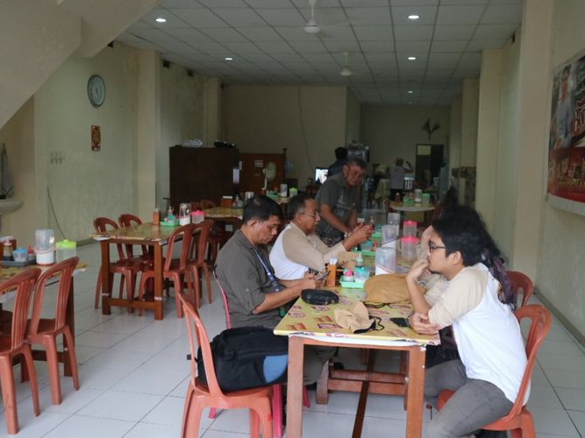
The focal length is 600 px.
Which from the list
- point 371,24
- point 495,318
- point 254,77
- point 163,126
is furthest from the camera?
point 254,77

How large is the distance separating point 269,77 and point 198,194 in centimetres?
386

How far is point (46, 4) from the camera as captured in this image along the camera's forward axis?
19.1 ft

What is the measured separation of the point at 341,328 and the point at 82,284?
189 inches

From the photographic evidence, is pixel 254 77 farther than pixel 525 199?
Yes

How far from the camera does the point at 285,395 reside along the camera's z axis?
3.24 m

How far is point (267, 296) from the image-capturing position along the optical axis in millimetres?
2992

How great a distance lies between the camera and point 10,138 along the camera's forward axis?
780 cm

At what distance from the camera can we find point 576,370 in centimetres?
417

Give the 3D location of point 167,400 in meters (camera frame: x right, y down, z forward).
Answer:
(-0.74, 1.08, 3.54)

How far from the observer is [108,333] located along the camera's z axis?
486 centimetres

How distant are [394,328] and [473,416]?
0.45 metres

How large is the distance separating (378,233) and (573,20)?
103 inches

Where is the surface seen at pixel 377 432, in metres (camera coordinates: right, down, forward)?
(0.45, 1.13, 3.16)

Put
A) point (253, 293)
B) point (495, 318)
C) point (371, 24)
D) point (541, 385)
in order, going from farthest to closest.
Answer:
point (371, 24)
point (541, 385)
point (253, 293)
point (495, 318)

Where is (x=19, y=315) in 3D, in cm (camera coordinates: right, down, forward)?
(-144, 51, 315)

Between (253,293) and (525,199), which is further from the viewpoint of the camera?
(525,199)

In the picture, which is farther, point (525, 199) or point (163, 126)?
point (163, 126)

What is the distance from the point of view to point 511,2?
273 inches

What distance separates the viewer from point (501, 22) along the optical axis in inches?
313

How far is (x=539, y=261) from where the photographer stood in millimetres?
6327

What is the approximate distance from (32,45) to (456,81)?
1028 centimetres

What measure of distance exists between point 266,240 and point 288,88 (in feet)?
38.7
